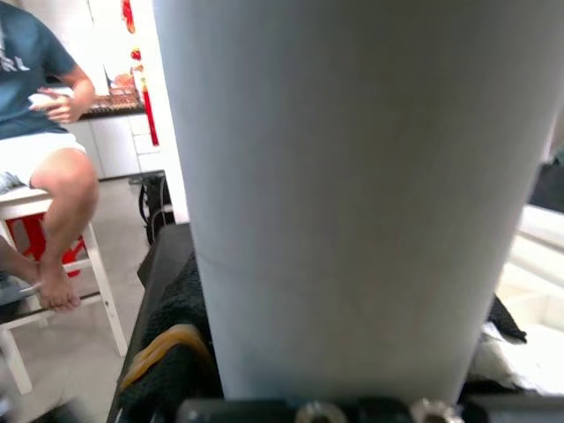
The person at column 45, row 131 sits 41 inches from the camera.
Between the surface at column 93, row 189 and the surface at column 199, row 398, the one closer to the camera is the surface at column 199, row 398.
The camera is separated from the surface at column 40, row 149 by 38 inches.
